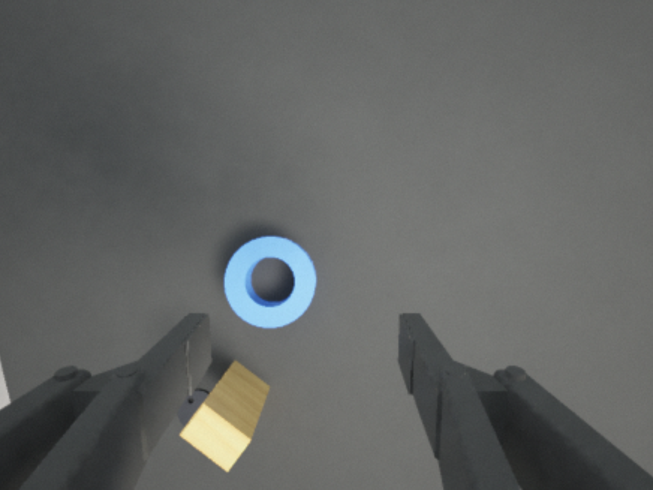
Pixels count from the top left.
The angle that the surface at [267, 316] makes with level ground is 0°.
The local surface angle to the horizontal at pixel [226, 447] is 0°.
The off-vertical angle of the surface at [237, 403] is 0°.
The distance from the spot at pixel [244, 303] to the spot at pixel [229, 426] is 3 inches.
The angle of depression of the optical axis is 89°.
